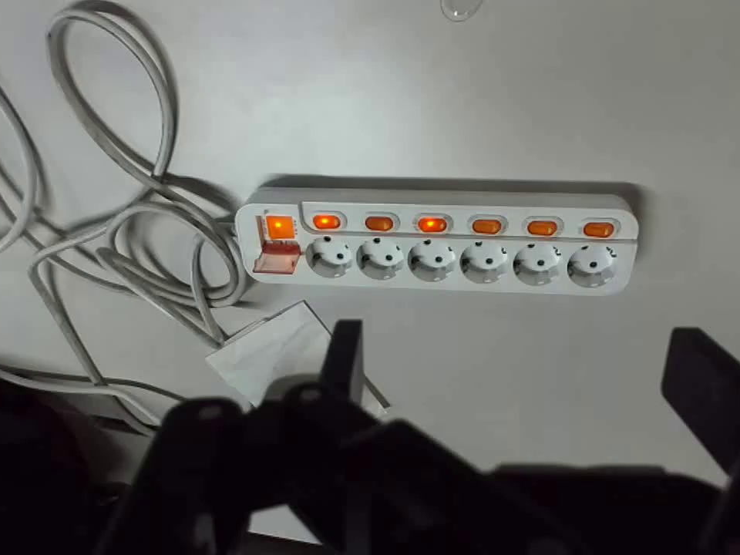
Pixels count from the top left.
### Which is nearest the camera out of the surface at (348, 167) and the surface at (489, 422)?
surface at (348, 167)

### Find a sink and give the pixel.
not visible

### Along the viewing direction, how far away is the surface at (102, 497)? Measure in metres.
0.726

